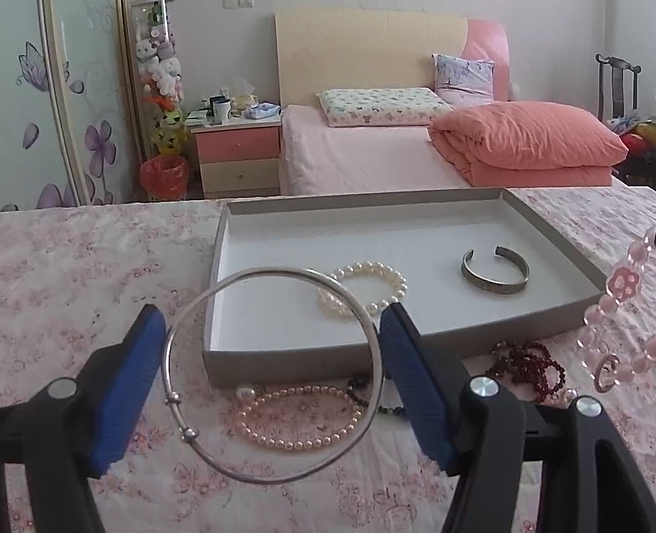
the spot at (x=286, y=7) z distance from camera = 184.6 cm
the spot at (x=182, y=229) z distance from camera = 41.5 cm
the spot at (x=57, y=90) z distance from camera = 113.9 cm
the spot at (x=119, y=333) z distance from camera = 27.4 cm
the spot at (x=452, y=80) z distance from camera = 202.4 cm
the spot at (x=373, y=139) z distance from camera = 162.8 cm
